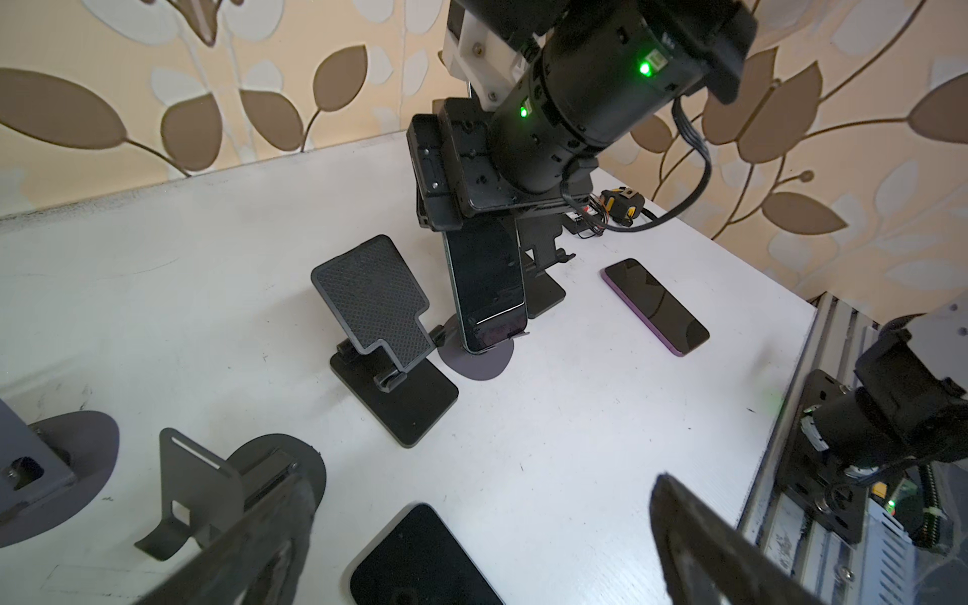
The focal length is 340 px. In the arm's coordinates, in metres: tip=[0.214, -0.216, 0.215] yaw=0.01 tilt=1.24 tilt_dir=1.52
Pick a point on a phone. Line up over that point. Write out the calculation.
Phone: pixel (487, 283)
Spot straight below the gripper: (429, 589)
Offset right in the image ≈ 0.025 m
Offset up in the image ≈ 0.190 m
Image right, in the arm's axes = (cos(yaw), sin(yaw)) = (cos(0.01), sin(0.01)) = (1.000, 0.010)
Image up, in the arm's axes = (-sin(yaw), cos(yaw)) = (-0.010, 1.000)
Move = offset right · image right + offset up · image up = 0.025 · (1.000, 0.010) + 0.190 · (-0.010, 1.000) = (0.023, 0.190) m
Target = tip + move = (0.214, -0.216) + (0.023, 0.190) = (0.237, -0.026) m
Distance to move = √(0.023² + 0.190²) = 0.191 m
Lined up already (within 0.02 m)? 0.191 ≥ 0.02, so no
